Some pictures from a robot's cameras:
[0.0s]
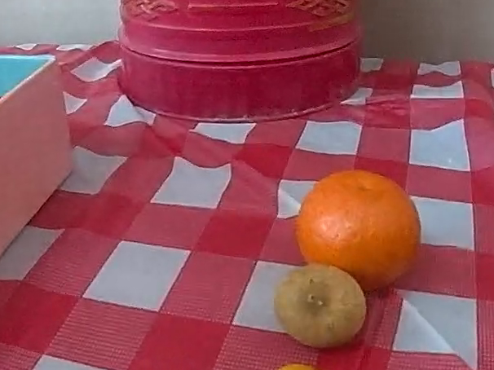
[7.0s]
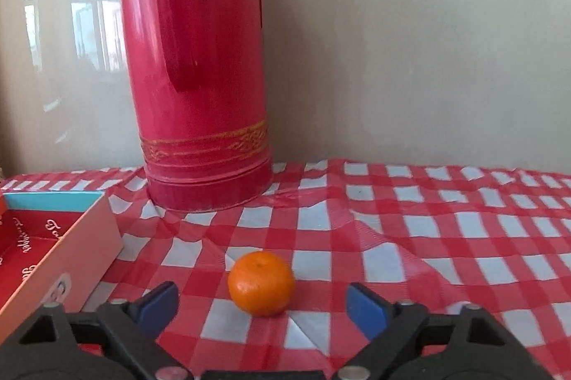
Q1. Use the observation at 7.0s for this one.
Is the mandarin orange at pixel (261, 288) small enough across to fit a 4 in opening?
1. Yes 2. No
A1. 1.

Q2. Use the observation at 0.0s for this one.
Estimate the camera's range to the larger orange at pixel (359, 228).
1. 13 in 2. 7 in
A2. 2.

